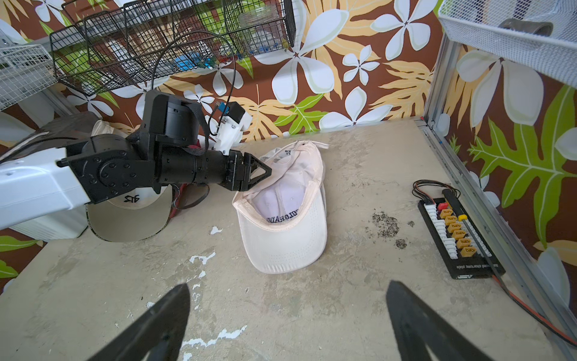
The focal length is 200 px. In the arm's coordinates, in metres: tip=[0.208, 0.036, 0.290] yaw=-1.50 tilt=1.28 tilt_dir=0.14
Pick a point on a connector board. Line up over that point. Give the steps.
Connector board: pixel (459, 237)
Going straight down, the gripper lands: below the picture
Offset right in the picture ~ 0.237 m
Offset up in the picture ~ 0.154 m
Picture right, in the arm's axes = (cos(yaw), sin(yaw)) = (cos(-1.50), sin(-1.50)) = (0.071, -0.997)
Picture up, in the arm's axes = (-sin(yaw), cos(yaw)) = (0.997, 0.071)
Move = offset right * picture right + offset up * picture up = 0.237 * (0.071, -0.997) + 0.154 * (0.997, 0.071) = (0.170, -0.225) m
Goal = tip + move = (0.208, 0.036) + (0.170, -0.225) = (0.378, -0.189) m
Distance to move = sqrt(0.170**2 + (-0.225)**2) = 0.282 m
Already lined up (within 0.02 m)? 0.282 >= 0.02, so no
